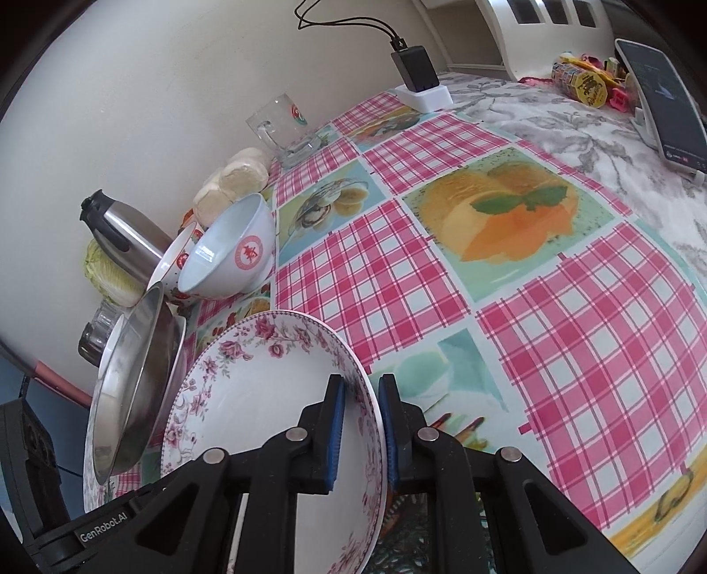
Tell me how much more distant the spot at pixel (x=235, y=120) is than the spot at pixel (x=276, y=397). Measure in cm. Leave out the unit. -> 29.3
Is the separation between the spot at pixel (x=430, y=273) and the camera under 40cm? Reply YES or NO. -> YES
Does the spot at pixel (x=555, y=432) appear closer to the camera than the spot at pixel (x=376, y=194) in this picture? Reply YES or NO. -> YES
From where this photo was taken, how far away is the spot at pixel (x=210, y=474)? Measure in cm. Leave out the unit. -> 5.7
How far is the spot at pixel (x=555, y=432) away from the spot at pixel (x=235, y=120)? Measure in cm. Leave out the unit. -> 69.0
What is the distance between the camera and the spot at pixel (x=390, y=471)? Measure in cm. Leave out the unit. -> 6.8
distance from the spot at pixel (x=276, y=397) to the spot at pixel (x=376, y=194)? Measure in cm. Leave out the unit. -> 18.0
